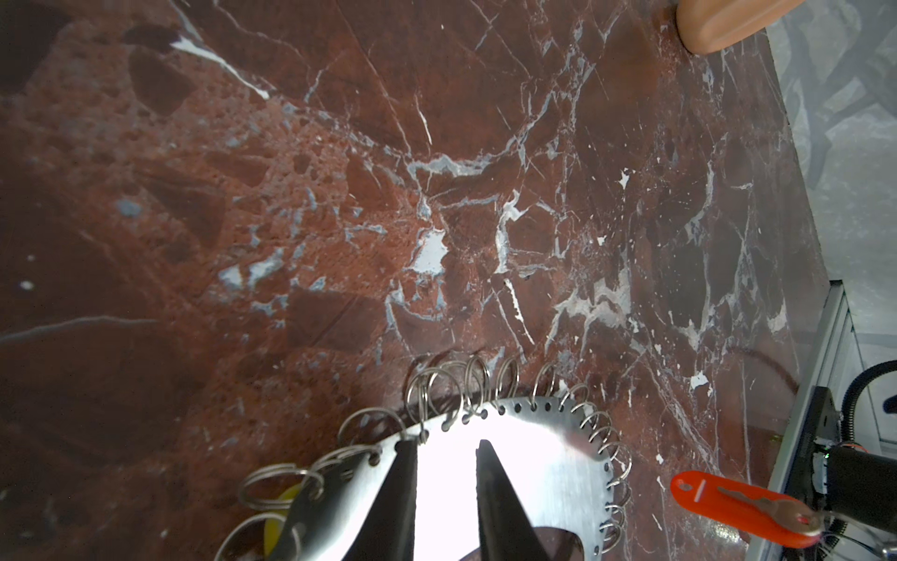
Sideways move to line up with the red key, please. (in centimeters) Tell me briefly.
Answer:
Roughly 12.5 cm to the right.
Which direction, up or down in its own view, must the hand go to point right at the red key? Tell me briefly.
Answer:
In the picture, down.
In this picture, how far from the camera is the red key? (in centimeters) Tell me briefly.
Answer:
Maybe 13.4 cm.
